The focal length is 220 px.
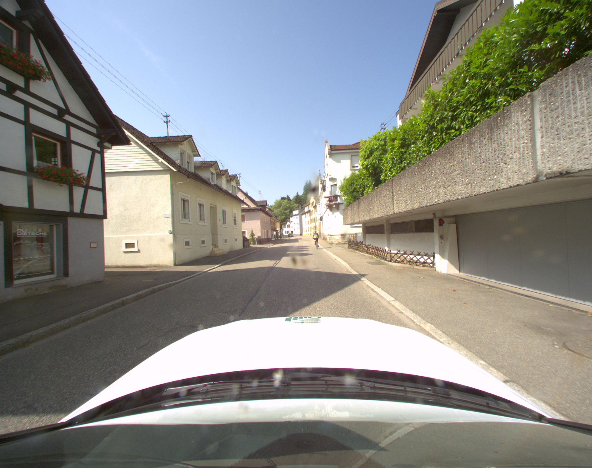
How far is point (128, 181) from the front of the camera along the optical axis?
40.2 feet

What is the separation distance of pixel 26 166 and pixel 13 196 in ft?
3.08

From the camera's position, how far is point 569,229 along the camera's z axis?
4622mm

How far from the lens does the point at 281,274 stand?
8404 mm

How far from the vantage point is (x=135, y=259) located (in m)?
12.1

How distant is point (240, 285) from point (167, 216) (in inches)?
312

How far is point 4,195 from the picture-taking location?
5.62 metres

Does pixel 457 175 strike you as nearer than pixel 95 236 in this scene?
Yes

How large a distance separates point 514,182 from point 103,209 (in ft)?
38.8

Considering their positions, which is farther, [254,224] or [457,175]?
[254,224]

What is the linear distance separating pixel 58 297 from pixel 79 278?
1526 millimetres

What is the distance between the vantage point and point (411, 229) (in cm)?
1067

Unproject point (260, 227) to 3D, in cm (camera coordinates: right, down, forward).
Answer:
(-637, -83, 3598)

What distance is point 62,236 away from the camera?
6.99 meters

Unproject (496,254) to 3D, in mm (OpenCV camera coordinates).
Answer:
(5667, 614, 6391)

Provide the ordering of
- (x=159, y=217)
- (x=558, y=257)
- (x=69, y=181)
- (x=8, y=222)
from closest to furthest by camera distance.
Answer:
(x=558, y=257) < (x=8, y=222) < (x=69, y=181) < (x=159, y=217)

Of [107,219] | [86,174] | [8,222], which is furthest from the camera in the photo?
[107,219]

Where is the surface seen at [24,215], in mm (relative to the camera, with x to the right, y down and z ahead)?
(-7407, -462, 5958)

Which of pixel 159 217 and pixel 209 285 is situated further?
pixel 159 217

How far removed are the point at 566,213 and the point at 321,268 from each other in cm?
705

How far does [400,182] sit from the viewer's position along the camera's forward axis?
757 centimetres

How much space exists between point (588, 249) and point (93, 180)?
13.8 meters

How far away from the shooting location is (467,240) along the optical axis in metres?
7.55
